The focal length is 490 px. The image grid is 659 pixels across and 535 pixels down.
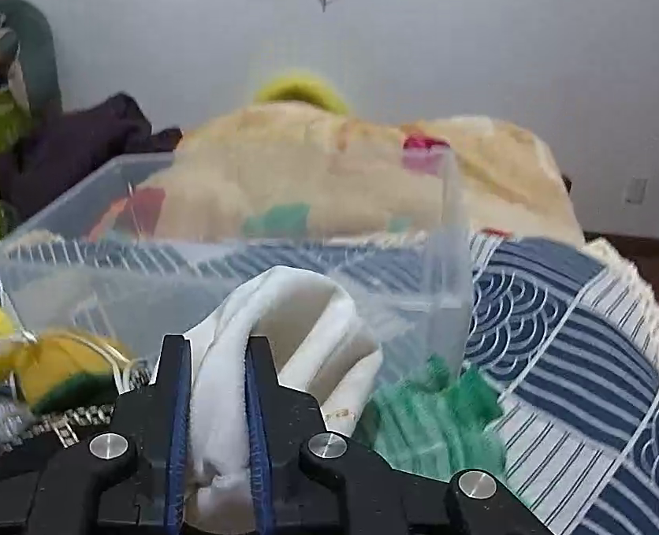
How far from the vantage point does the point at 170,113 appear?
5.225 ft

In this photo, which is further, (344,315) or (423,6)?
(423,6)

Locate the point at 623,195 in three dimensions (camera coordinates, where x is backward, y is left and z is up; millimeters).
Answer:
(-1570, -1124, 238)

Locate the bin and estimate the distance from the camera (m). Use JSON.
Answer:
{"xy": [224, 256], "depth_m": 0.356}

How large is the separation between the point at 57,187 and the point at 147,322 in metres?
0.587

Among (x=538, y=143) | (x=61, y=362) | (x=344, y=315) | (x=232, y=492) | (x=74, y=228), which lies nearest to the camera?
(x=232, y=492)

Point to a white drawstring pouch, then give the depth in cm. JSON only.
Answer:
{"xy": [287, 336], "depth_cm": 13.1}

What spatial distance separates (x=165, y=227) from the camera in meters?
0.378

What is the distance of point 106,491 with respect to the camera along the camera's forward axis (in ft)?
0.215

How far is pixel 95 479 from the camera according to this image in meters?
0.064

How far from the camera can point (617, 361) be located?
0.225 meters

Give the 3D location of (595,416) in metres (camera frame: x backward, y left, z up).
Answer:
(-0.204, -0.133, -0.071)

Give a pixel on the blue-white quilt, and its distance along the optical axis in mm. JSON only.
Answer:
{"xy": [578, 343], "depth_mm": 240}

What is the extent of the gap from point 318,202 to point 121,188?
0.505ft

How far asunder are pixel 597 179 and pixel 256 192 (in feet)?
5.288

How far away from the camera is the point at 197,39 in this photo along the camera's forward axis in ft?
4.744

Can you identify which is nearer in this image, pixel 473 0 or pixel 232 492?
pixel 232 492

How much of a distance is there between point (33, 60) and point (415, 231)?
5.360 ft

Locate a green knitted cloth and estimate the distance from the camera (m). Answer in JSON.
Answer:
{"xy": [437, 414], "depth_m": 0.157}

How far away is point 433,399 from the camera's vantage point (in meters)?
0.163

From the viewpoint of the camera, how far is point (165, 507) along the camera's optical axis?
0.065 metres
